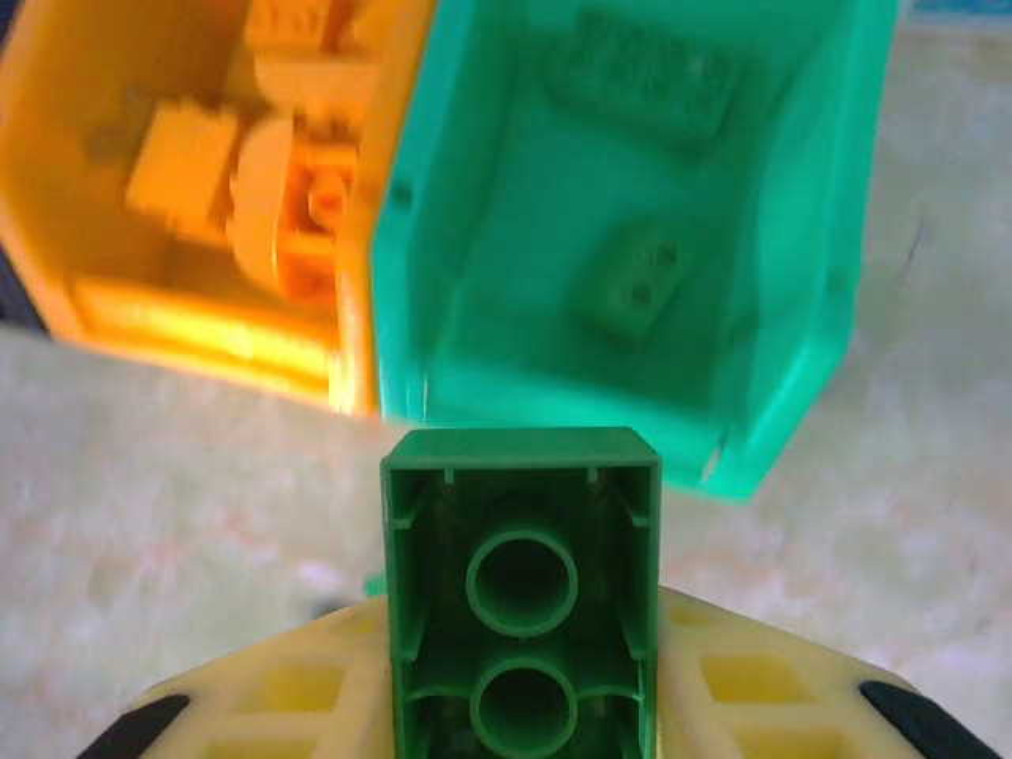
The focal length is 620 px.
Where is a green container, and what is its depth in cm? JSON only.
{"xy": [617, 244], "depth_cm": 21.7}
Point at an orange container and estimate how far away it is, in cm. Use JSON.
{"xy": [135, 101], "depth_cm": 21.3}
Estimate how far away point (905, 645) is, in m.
0.209
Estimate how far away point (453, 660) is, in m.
0.076
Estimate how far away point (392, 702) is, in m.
0.068
